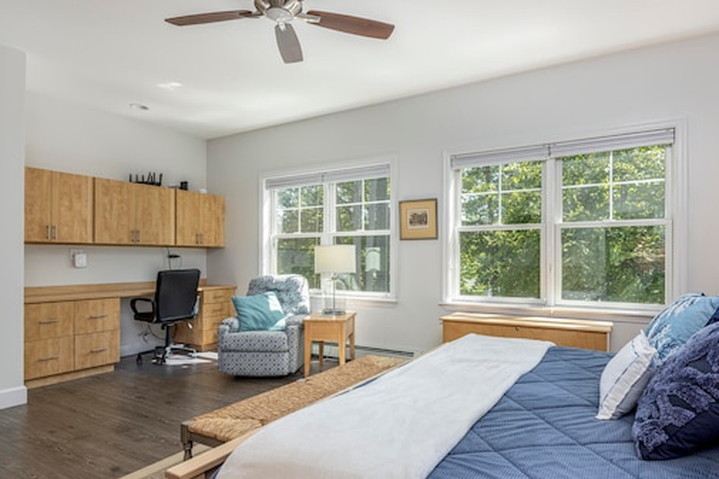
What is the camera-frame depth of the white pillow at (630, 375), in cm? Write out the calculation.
Edges: (644, 332), (597, 419)
Physical size parallel to the image plane ~ 31.1 cm
Apparent size = sqrt((644 - 597)**2 + (419 - 332)**2) = 99 px
Focal length ~ 430 px
Distance from the camera = focal length * physical size / apparent size = 430 * 31.1 / 99 = 135.1 cm
